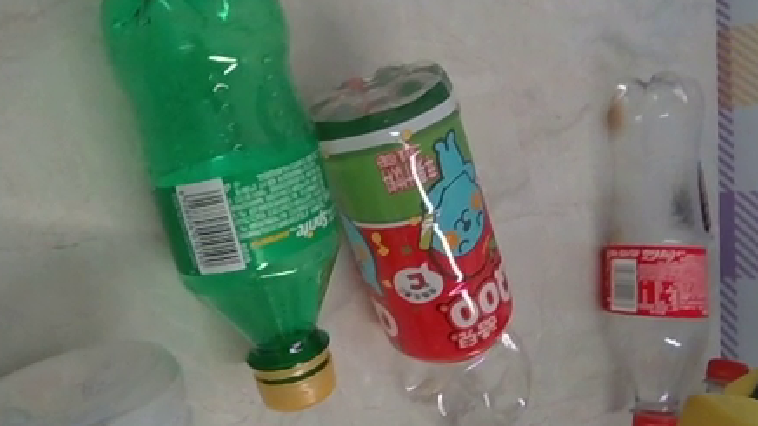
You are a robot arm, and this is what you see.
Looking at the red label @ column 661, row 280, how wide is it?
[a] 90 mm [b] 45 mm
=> b
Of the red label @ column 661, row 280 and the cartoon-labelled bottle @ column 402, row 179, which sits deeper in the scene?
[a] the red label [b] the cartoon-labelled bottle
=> a
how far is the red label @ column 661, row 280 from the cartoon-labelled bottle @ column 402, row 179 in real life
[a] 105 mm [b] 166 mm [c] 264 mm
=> c
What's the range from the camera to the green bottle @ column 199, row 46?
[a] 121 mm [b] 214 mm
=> b
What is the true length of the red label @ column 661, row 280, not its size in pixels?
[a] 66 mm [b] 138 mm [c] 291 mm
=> a
